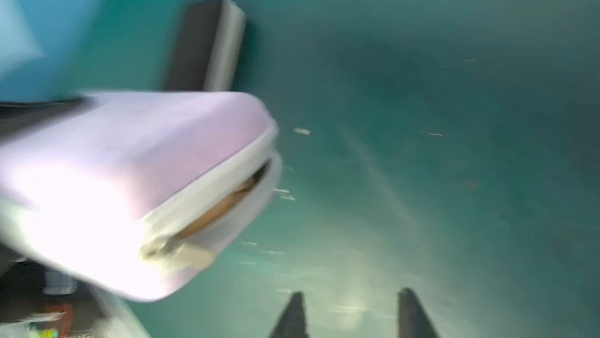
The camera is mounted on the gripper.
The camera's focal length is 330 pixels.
How far laterally do the gripper fingers have to travel to be aligned with the zip slider at pixel x=160, y=250? Roughly is fine. Roughly 54 millimeters left.
Would the tool's pointing direction hit within 24 millimeters of the slim beige-tan umbrella at pixel x=228, y=208? Write 1 for yes and 0 for no. 0
Forward gap along the tool axis between gripper tips and the zip slider at pixel x=160, y=250? Roughly is fine. Approximately 9 millimeters.
